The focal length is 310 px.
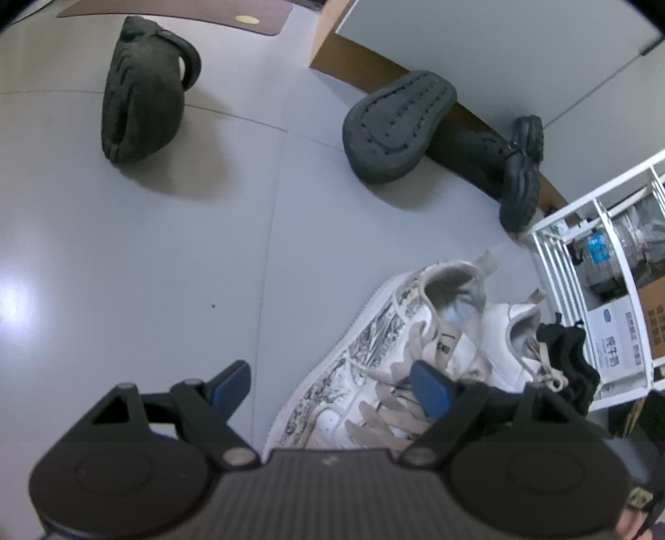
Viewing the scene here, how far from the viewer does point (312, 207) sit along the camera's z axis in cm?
34.0

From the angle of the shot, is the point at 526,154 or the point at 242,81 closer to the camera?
the point at 242,81

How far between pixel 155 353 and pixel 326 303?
0.551 feet

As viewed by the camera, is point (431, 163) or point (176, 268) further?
point (431, 163)

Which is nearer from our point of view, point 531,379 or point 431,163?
point 531,379

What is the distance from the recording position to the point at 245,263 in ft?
0.914

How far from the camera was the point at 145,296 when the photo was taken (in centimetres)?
22.5

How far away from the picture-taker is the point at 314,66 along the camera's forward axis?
1.506ft

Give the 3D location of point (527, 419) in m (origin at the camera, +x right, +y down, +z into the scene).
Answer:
(0.055, 0.035, 0.067)

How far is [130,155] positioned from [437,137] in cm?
47.6

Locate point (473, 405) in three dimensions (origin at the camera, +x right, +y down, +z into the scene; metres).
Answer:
(0.044, 0.034, 0.081)

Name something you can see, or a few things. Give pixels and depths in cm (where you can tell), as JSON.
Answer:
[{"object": "white wire rack", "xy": [582, 233]}, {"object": "matching white sneaker", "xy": [515, 345], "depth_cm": 31.2}, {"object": "black shoe", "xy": [570, 357], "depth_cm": 38.2}, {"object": "dark clog", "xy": [141, 108], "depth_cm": 18.3}, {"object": "black sandal", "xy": [520, 175], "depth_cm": 48.7}]

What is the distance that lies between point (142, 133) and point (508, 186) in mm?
609

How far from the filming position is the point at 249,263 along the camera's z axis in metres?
0.280

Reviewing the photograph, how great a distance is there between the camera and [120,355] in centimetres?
19.9

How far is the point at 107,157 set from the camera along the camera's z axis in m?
0.234

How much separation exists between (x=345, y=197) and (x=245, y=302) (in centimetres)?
18.8

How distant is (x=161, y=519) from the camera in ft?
0.121
